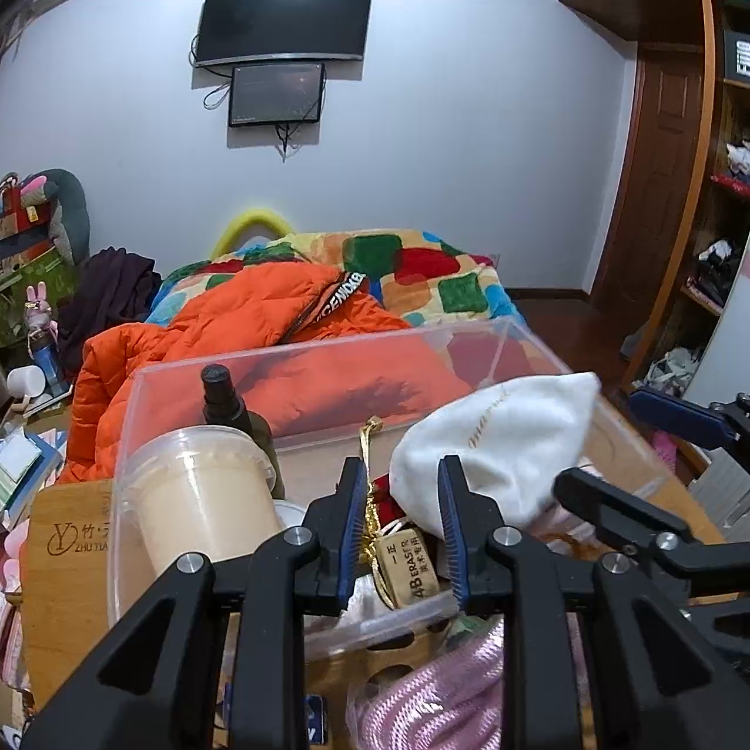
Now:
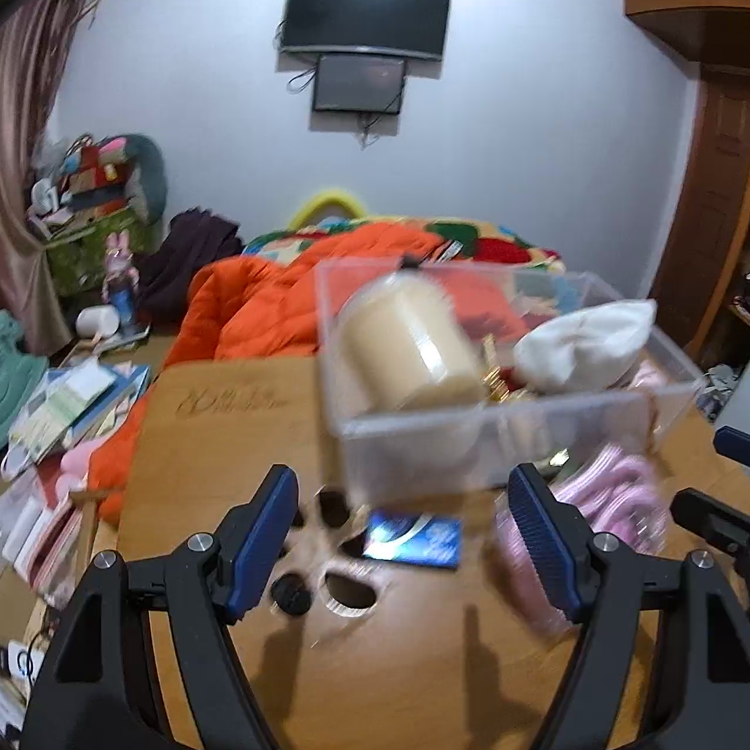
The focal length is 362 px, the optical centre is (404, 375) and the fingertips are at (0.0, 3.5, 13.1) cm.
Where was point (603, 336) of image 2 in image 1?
[515, 452]
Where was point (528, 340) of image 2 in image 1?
[402, 460]
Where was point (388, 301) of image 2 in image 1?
[175, 474]
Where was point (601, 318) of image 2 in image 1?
[515, 416]
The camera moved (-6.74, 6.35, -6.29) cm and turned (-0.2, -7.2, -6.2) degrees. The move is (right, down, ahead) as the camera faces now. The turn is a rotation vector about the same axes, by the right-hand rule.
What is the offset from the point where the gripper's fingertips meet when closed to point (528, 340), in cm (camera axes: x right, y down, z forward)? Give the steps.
In image 1: (402, 460)
Lens distortion: small
Corrected for the turn = (402, 460) rotated by (0.2, 7.2, 6.2) degrees = (438, 461)
Disparity in y = 461 - 340 = 121 px
Pixels from centre = 461 - 375 = 86 px
Depth = (focal length * move down - pixels from centre * move ahead) / disparity = (362 * 6.35 - 86 * (-6.29)) / 121 = (2298.7 - (-540.94)) / 121 = 2839.64 / 121 = 23.5 cm
Right of the camera ~ 8.5 cm
Down from the camera ~ -2.4 cm
Offset = (right, down, depth) - fingertips = (8.5, -2.4, 23.5) - (0.0, 3.5, 13.1) = (8.5, -5.9, 10.4) cm
Would closing now pinch that exact spot? no
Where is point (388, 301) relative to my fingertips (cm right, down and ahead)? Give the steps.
In image 1: (175, 474)
Lens distortion: too large to triangulate
Estimated depth ~ 17.1 cm
Right of the camera = (x - centre x) * depth / focal length = (388 - 404) * 17.1 / 362 = -0.8 cm
Down from the camera = (y - centre y) * depth / focal length = (301 - 375) * 17.1 / 362 = -3.5 cm
Offset = (right, down, depth) - fingertips = (-0.8, -3.5, 17.1) - (0.0, 3.5, 13.1) = (-0.8, -7.0, 4.0) cm
Would closing now pinch that exact spot? no
